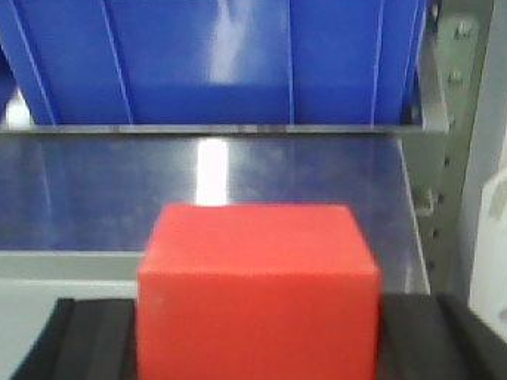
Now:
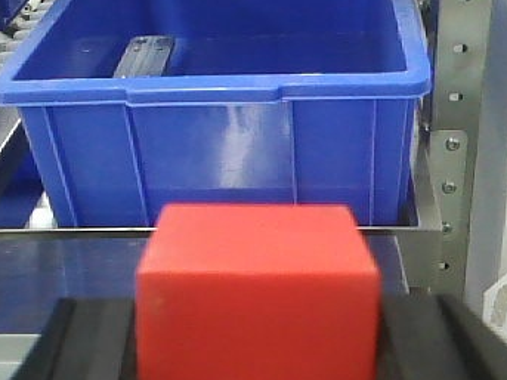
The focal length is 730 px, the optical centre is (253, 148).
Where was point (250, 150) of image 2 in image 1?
[243, 43]
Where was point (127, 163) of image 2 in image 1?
[107, 58]
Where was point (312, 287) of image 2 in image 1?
moved
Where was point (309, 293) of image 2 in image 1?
moved
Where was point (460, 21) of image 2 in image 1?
out of view
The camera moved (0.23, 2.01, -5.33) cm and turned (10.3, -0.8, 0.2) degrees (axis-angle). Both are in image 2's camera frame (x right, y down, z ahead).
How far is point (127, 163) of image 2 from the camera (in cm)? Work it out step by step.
In image 1: (107, 58)
Lens distortion: small
With the camera's turn undone = (107, 58) rotated by (-10.3, 0.8, -0.2) degrees = (118, 190)
Shift in y = 190 - 163 = 27 px
Pixels from centre = 190 - 148 = 42 px
Depth = (focal length * move down - pixels from centre * move ahead) / shift = (730 * 2.01 - 42 * (-5.33)) / 27 = (1467.3 - (-223.86)) / 27 = 1691.16 / 27 = 62.6 cm
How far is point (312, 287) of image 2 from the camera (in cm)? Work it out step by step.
In image 1: it moved, so can't triangulate
Depth by eye ~ 9.5 cm
